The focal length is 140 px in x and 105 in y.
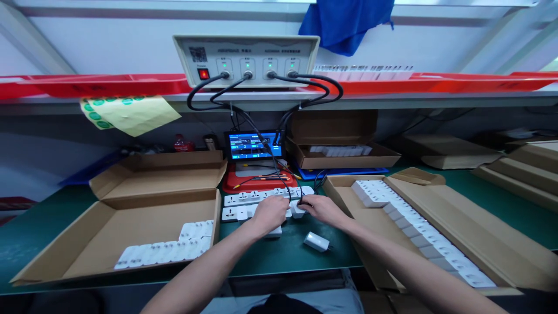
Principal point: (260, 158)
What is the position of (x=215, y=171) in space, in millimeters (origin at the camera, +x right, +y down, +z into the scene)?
(-213, 83, 651)

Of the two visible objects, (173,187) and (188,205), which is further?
(173,187)

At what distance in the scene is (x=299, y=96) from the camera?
1.210 ft

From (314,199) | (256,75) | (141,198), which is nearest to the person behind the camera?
(256,75)

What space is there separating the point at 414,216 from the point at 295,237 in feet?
1.338

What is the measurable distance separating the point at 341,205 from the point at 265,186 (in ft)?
0.936

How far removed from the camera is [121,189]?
51.1 cm

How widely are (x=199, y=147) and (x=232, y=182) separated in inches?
13.80

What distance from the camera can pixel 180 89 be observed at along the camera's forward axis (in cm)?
35.2

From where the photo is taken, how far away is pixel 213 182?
567 millimetres

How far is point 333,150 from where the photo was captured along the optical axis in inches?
30.12

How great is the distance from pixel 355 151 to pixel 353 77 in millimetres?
510

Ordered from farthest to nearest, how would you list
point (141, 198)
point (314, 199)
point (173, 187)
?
point (173, 187) > point (141, 198) > point (314, 199)

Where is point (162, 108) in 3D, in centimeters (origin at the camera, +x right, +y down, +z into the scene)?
(-24.5, -16.3, 34.5)

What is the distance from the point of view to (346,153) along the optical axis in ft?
2.541

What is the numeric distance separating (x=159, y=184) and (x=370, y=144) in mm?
1078

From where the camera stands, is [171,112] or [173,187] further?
[173,187]

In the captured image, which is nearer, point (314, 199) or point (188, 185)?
point (314, 199)

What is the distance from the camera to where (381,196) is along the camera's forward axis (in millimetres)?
529

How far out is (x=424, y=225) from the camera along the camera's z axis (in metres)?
0.437

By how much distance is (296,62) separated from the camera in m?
0.342

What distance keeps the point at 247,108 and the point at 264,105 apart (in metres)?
0.047

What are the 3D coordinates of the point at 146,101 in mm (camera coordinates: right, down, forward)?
(-276, -179, 333)
